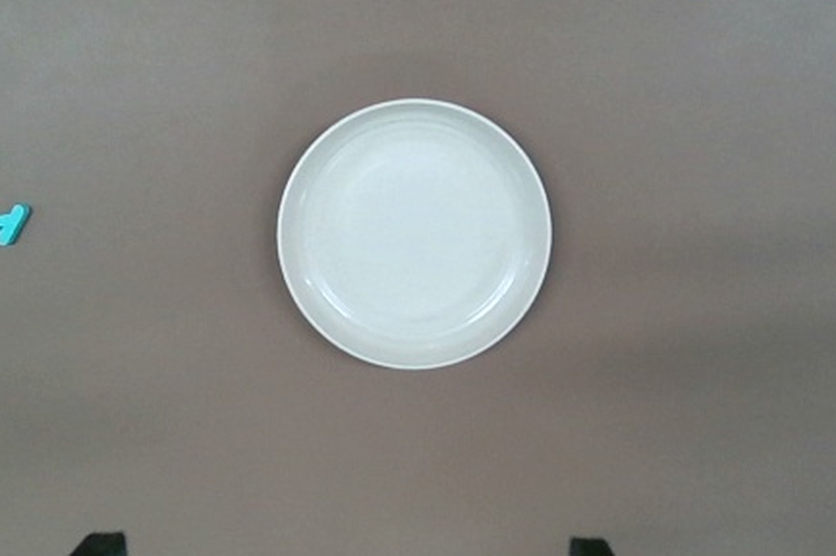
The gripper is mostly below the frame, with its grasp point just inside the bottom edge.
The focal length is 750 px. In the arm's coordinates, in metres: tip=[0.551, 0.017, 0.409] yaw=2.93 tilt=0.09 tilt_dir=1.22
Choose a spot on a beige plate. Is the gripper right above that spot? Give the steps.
Beige plate: at (414, 234)
Going straight down, the gripper lands at: (391, 251)
Offset right in the image ≈ 0.018 m
Offset up in the image ≈ 0.013 m
Image right, in the arm's axes = (cos(yaw), sin(yaw)) = (cos(2.93), sin(2.93)) = (-0.978, 0.210)
Image up, in the arm's axes = (-sin(yaw), cos(yaw)) = (-0.210, -0.978)
Move = offset right × image right + offset up × image up = 0.018 × (-0.978, 0.210) + 0.013 × (-0.210, -0.978) = (-0.020, -0.009) m
Goal = tip + move = (0.551, 0.017) + (-0.020, -0.009) = (0.531, 0.008) m
Distance to move = √((-0.020)² + (-0.009)²) = 0.022 m
Lined up (within 0.02 m)? 0.022 ≥ 0.02, so no
